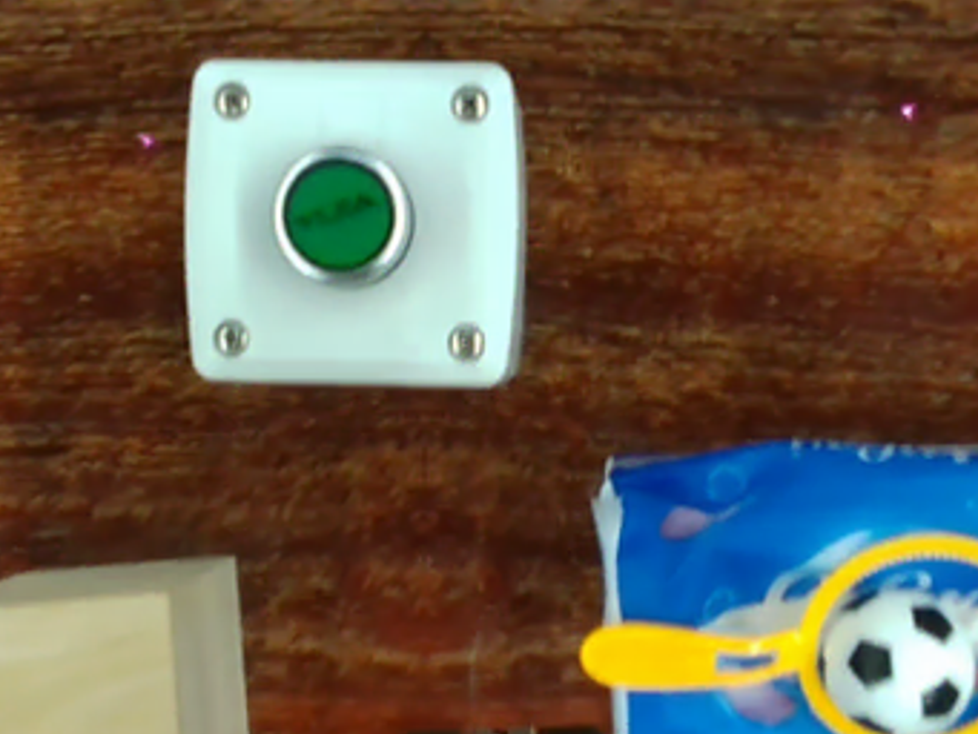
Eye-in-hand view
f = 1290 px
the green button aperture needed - 24 millimeters
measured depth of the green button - 275 millimeters
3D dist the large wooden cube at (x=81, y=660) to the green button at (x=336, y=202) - 127 millimeters
